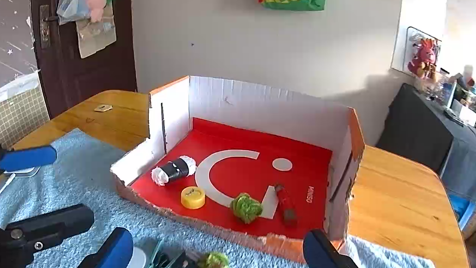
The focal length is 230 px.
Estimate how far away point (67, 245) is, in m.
0.233
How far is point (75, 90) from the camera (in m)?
1.252
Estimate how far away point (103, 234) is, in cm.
25.0
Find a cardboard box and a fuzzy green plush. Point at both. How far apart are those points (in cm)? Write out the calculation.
Cardboard box: pixel (297, 126), depth ≈ 35.8 cm
Fuzzy green plush: pixel (246, 208), depth ≈ 25.9 cm
Gap across the image ≈ 14.8 cm
Depth gap = 35.8 - 25.9 = 9.9 cm
Distance = sqrt(gap across the image^2 + depth gap^2) = sqrt(14.8^2 + 9.9^2) = 17.8 cm
